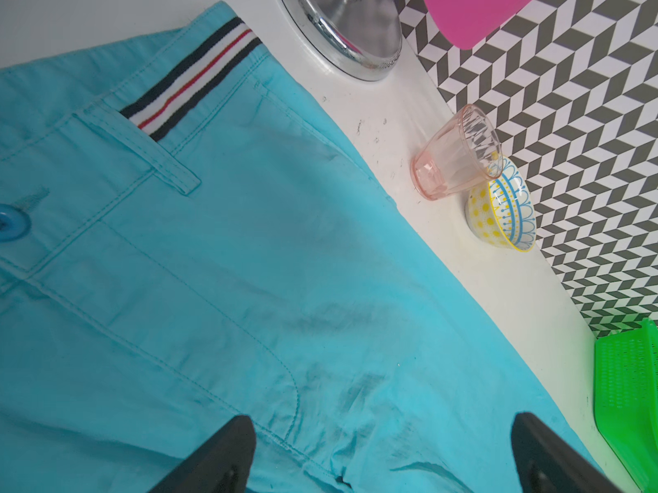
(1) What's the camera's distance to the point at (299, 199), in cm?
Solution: Around 24.5 cm.
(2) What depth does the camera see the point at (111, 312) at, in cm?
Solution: Looks like 16.0 cm.
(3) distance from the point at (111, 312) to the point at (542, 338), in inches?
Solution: roughly 23.0 in
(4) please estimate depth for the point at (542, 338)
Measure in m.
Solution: Its depth is about 0.445 m.
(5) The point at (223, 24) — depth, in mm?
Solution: That's 237 mm.
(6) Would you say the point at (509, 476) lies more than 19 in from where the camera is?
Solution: No
